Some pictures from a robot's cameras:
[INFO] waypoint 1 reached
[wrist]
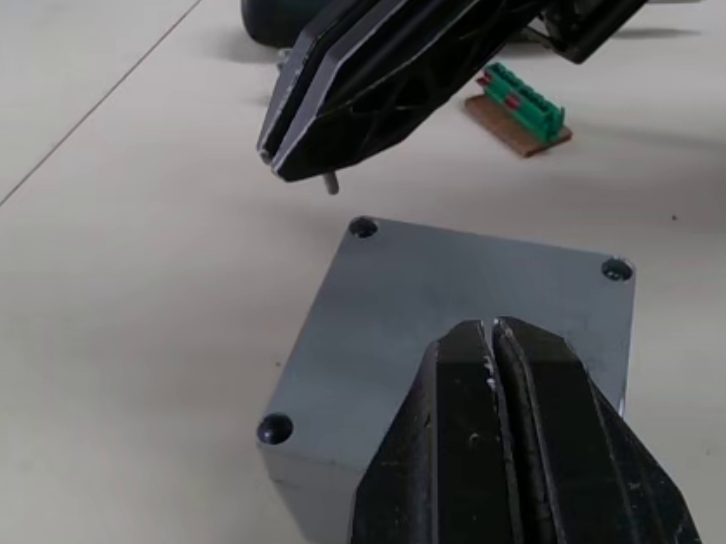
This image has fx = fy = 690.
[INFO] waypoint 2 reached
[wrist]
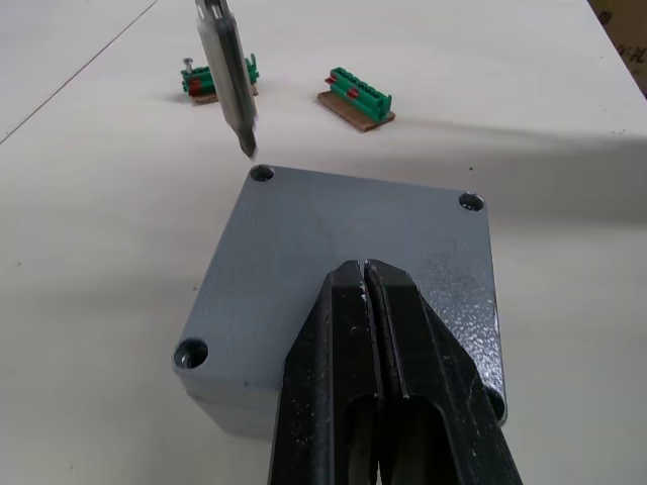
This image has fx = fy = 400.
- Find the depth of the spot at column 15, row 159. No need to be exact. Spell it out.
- Twenty-one centimetres
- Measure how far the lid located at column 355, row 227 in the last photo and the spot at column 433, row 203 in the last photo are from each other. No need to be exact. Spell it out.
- Three centimetres
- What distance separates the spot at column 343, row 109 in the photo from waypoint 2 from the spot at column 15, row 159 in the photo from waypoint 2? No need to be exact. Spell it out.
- Nineteen centimetres
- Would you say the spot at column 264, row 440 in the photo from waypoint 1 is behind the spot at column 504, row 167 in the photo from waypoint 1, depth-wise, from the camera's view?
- No
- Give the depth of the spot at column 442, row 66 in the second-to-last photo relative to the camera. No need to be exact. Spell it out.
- Fifteen centimetres
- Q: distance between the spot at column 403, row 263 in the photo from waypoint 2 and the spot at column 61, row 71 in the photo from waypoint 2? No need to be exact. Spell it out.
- Twenty-nine centimetres
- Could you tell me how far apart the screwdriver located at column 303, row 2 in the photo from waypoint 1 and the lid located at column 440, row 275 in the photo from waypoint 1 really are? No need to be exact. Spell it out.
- Twenty-one centimetres
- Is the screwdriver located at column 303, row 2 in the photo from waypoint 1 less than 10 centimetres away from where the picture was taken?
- No
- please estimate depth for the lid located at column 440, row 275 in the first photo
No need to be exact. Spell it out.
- Seventeen centimetres
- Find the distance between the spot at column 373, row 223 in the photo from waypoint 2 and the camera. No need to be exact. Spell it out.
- Twelve centimetres
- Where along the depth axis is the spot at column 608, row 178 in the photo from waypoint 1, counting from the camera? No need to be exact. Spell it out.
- Twenty-seven centimetres
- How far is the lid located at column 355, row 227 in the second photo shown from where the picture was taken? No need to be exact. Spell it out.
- Twelve centimetres
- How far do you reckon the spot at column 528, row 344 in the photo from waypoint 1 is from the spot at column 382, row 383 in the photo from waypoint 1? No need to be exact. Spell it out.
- Eight centimetres
